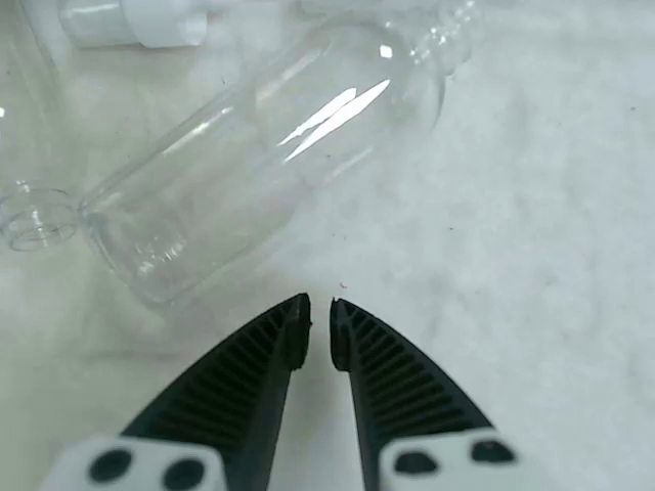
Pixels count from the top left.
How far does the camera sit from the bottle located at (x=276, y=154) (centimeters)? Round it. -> 19 centimeters
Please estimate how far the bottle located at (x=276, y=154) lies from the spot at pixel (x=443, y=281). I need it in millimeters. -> 85 millimeters
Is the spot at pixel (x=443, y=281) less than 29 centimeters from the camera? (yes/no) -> yes
